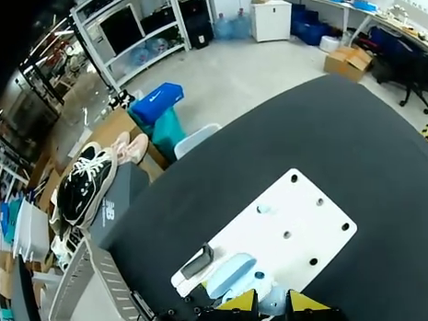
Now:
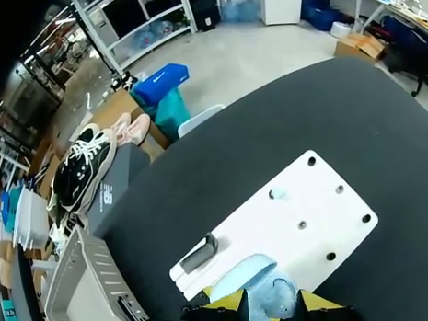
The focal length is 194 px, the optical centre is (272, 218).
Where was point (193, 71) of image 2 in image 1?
[188, 90]
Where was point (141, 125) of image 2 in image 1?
[139, 145]
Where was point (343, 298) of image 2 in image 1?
[329, 298]
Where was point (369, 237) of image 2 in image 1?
[349, 243]
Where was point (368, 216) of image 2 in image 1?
[347, 224]
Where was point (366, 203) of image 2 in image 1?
[345, 213]
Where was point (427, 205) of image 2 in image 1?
[407, 211]
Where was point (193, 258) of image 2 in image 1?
[192, 266]
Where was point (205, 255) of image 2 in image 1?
[203, 263]
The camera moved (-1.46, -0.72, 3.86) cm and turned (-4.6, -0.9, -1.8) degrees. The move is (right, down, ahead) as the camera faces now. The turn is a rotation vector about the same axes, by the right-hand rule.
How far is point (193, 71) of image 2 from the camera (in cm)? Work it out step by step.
In image 1: (188, 90)
Lens distortion: too large to triangulate
Depth by eye ≈ 136.4 cm
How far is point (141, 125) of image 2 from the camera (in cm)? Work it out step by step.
In image 1: (139, 145)
Lens distortion: too large to triangulate
Depth by eye ≈ 56.6 cm
